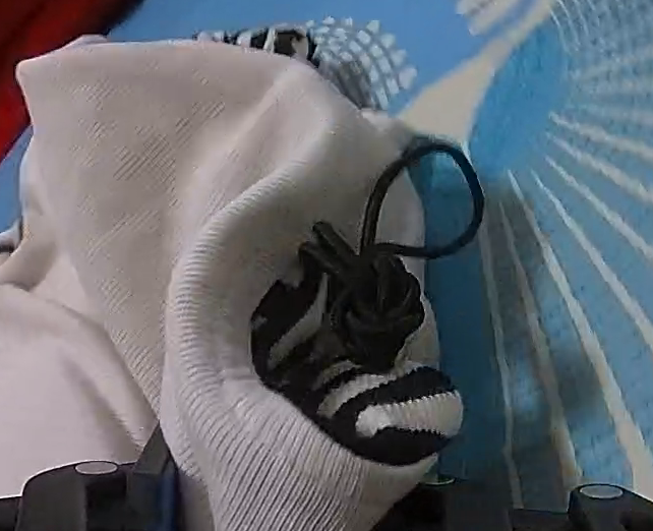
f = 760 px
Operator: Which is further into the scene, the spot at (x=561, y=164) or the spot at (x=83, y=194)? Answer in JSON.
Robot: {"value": "spot at (x=561, y=164)"}
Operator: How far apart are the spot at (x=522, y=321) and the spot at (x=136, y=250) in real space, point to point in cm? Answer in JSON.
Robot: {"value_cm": 8.9}
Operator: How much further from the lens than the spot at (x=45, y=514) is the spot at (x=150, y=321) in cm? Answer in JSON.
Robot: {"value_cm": 6.8}
